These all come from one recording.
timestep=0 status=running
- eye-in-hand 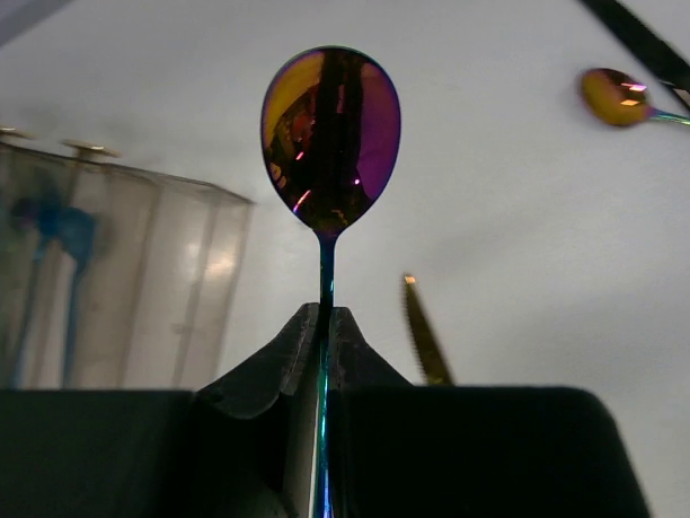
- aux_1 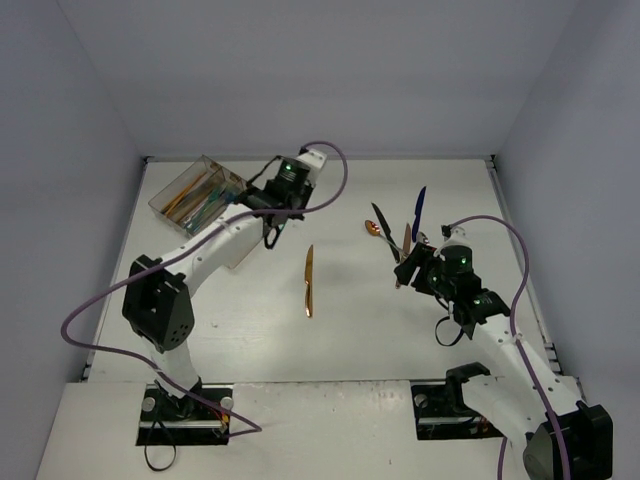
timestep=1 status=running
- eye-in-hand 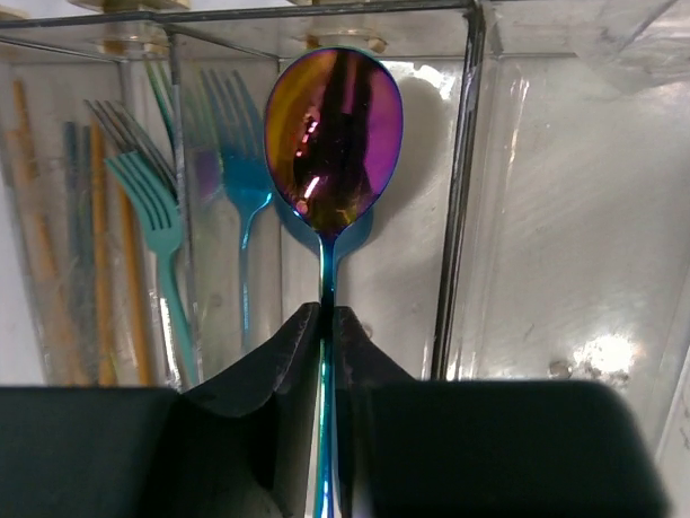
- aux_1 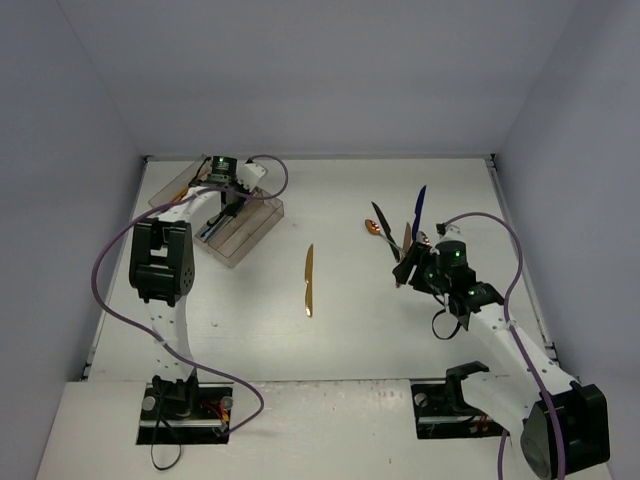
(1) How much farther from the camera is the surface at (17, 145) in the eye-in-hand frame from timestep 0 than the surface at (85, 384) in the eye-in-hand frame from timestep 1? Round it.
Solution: 4in
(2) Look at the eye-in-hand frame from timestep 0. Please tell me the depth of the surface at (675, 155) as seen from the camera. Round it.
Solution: 11in
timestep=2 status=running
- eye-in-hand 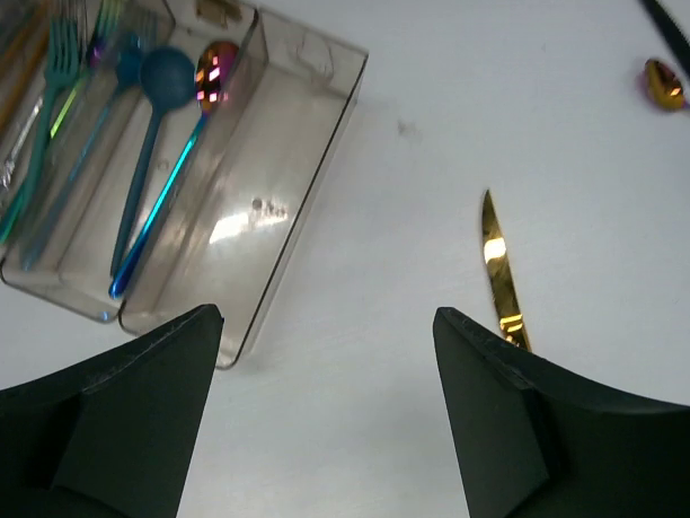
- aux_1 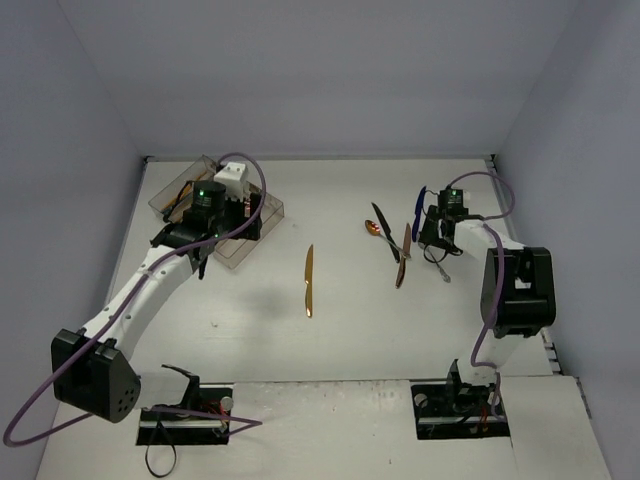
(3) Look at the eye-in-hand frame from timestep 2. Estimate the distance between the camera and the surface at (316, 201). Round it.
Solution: 14in
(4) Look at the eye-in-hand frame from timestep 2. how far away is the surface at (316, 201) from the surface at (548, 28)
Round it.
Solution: 10in
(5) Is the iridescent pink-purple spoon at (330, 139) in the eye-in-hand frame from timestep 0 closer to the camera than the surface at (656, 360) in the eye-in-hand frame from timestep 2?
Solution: yes
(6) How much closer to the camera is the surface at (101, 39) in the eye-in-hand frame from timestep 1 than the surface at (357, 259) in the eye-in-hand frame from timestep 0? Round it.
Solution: 7in
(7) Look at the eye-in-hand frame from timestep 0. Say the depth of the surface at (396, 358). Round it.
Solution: 12in
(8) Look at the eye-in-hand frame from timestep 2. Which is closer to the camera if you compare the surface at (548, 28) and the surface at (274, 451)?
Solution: the surface at (274, 451)
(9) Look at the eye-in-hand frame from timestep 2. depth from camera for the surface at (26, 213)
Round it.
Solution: 13in
